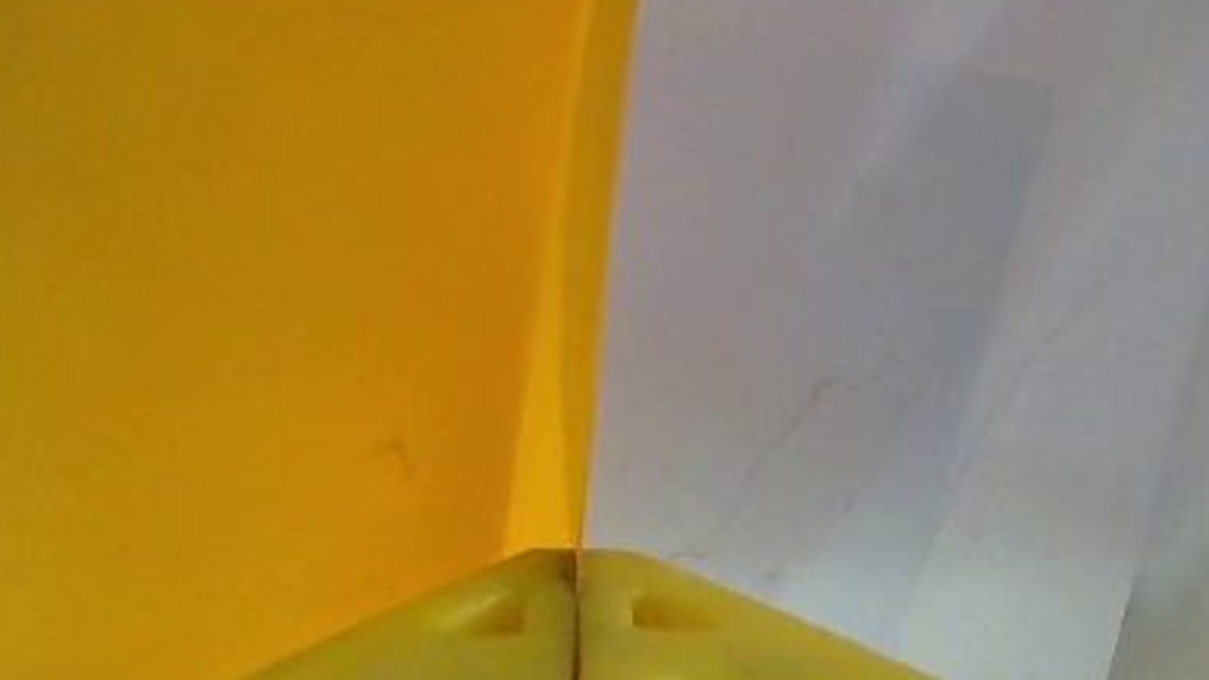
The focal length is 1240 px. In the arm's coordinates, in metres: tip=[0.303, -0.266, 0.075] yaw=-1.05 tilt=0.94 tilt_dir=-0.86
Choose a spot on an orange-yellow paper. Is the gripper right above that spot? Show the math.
Orange-yellow paper: pixel (233, 42)
Spot straight below the gripper: (133, 409)
Gap right in the picture ~ 0.016 m
Gap up in the picture ~ 0.036 m
Picture right, in the arm's axes = (cos(yaw), sin(yaw)) = (cos(-1.05), sin(-1.05)) = (0.498, -0.867)
Picture up, in the arm's axes = (-sin(yaw), cos(yaw)) = (0.867, 0.498)
Move = gap right * picture right + gap up * picture up = 0.016 * (0.498, -0.867) + 0.036 * (0.867, 0.498) = (0.039, 0.004) m
Target = tip + move = (0.303, -0.266) + (0.039, 0.004) = (0.342, -0.262) m
Length of the move = sqrt(0.039**2 + 0.004**2) = 0.039 m
Lined up (within 0.02 m)? 0.039 >= 0.02, so no
